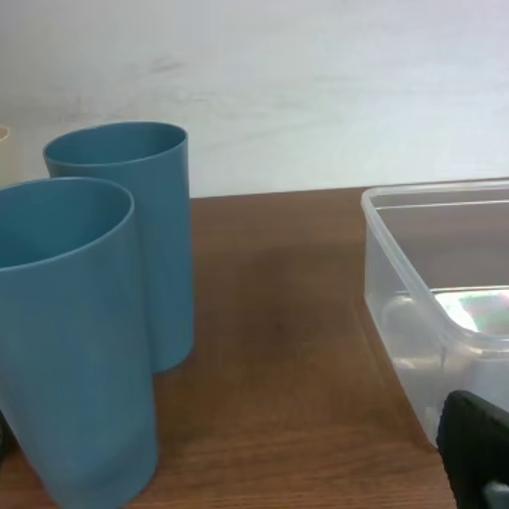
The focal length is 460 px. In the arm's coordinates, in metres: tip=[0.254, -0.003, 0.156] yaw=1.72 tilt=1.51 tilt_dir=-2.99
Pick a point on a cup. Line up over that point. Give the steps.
Cup: at (108, 149)
Where the gripper would land: below the image
Error right in the image ≈ -0.087 m
Error up in the image ≈ 0.263 m
Image right, in the arm's axes = (cos(yaw), sin(yaw)) = (cos(1.72), sin(1.72)) = (-0.149, 0.989)
Image up, in the arm's axes = (-sin(yaw), cos(yaw)) = (-0.989, -0.149)
Move = error right × image right + error up × image up = -0.087 × (-0.149, 0.989) + 0.263 × (-0.989, -0.149) = (-0.247, -0.125) m
Target = tip + move = (0.254, -0.003) + (-0.247, -0.125) = (0.007, -0.128) m
Length of the move = √((-0.247)² + (-0.125)²) = 0.277 m
Lined up already (within 0.02 m)? 0.277 ≥ 0.02, so no
